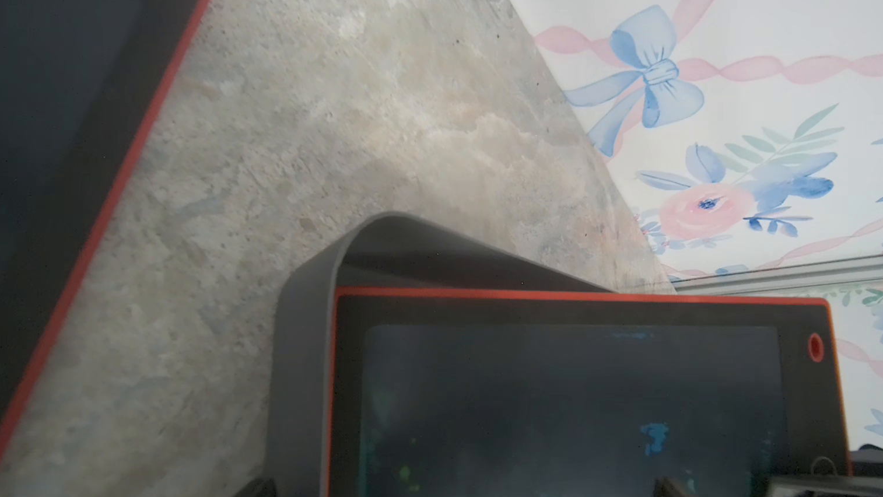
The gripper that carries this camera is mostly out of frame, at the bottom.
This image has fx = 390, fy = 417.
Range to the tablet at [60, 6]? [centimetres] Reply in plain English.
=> Relative to the camera, the tablet at [60, 6] sits at a depth of 9.3 centimeters.
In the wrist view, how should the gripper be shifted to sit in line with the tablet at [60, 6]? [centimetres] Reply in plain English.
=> Getting the TCP in line with the tablet at [60, 6] takes 9.6 centimeters left and 9.9 centimeters up.
